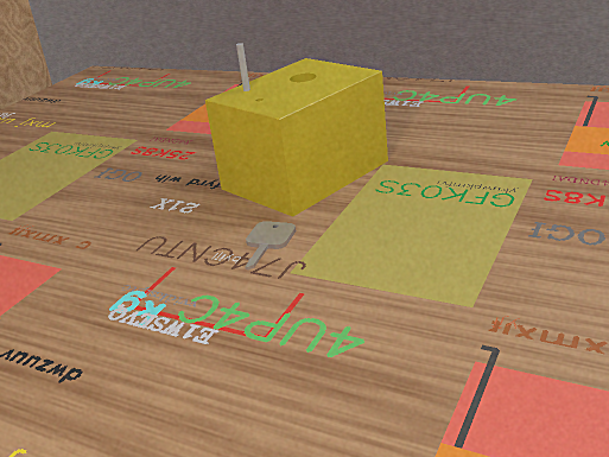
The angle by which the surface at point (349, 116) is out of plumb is 0°.
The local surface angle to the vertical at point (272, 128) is 0°.
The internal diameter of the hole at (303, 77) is 1.9 cm.
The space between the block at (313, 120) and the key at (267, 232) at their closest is 1.3 cm.
